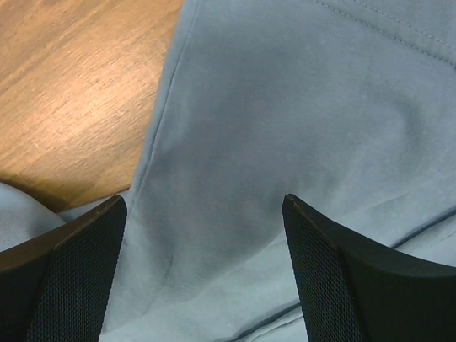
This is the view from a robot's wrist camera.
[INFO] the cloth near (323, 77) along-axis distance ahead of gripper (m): 0.045
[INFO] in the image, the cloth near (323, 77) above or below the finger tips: above
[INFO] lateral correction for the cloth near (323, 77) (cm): right by 5.6
